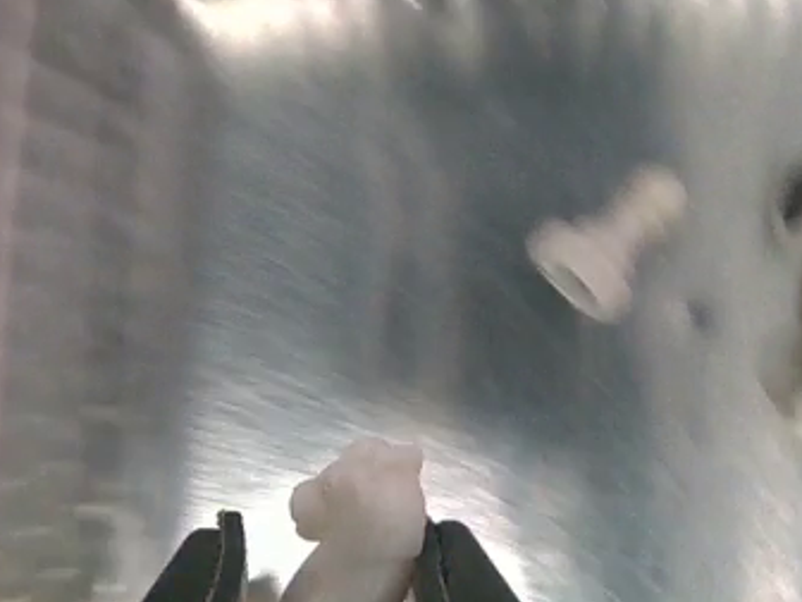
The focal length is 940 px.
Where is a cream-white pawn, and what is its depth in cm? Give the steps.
Position in the image: (585, 259)
Opposite edges: (559, 292), (673, 177)
Apparent size = √((673 - 559)² + (292 - 177)²) = 162 px
Real size ≈ 2.6 cm
Depth = focal length × real size / apparent size = 940 × 2.6 / 162 = 15.1 cm
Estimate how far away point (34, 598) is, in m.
0.144
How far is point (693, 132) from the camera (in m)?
0.151
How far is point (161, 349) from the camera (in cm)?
16.7
